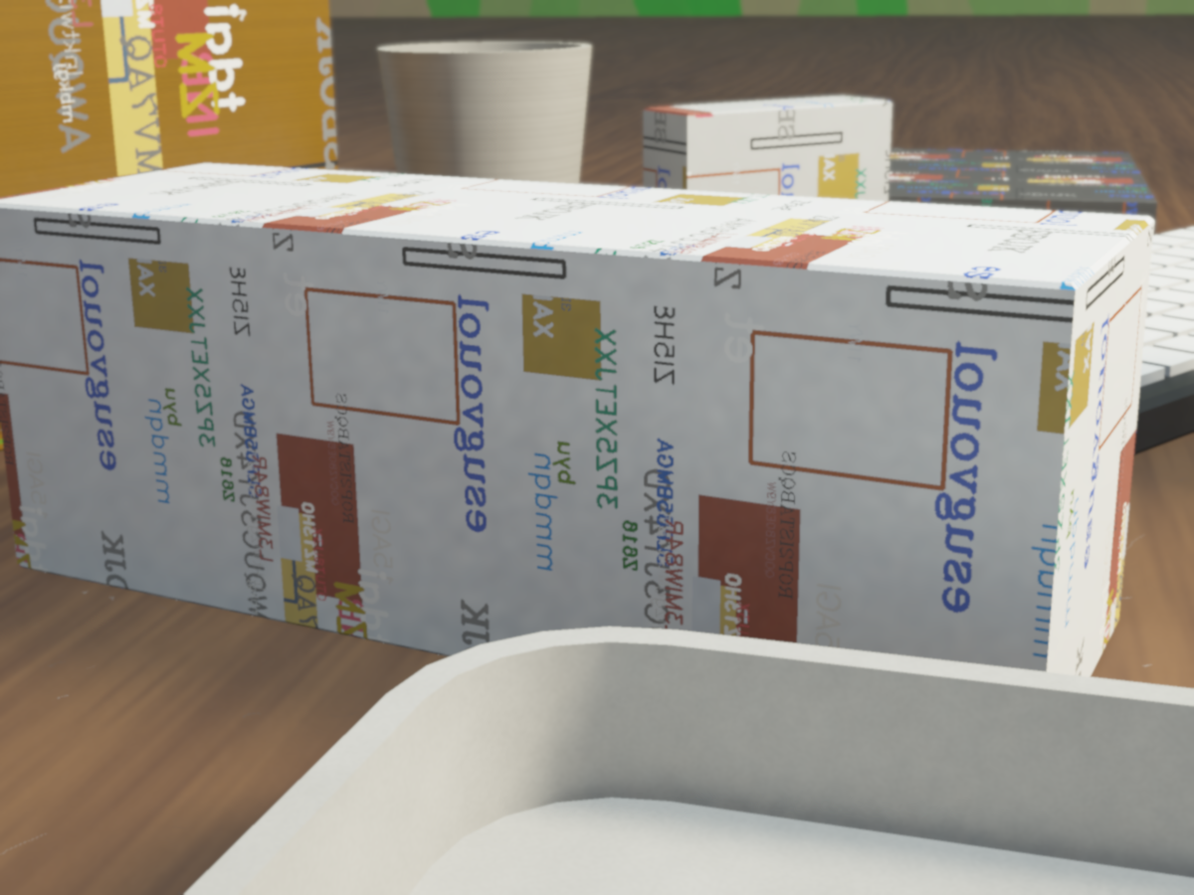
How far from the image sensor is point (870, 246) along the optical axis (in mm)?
253

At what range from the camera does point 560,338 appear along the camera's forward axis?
261mm

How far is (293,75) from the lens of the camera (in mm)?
475

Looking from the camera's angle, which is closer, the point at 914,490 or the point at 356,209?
the point at 914,490

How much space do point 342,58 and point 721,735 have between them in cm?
208.6

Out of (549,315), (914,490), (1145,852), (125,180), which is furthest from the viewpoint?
(125,180)

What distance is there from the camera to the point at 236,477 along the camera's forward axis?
11.86 inches

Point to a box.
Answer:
(577, 409)

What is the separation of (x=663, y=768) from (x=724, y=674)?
0.018m

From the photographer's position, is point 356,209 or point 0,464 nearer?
point 356,209

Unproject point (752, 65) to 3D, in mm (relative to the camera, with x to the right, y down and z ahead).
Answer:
(189, -463, 1954)

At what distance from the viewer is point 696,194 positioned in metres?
0.312

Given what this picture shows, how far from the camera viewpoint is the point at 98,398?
0.312m

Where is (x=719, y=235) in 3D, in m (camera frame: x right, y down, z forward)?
(0.020, -0.035, 0.265)

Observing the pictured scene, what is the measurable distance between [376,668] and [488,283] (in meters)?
0.072

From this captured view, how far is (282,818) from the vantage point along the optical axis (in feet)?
0.594

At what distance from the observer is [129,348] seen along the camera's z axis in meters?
0.305

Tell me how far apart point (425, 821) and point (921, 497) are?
8.7 centimetres
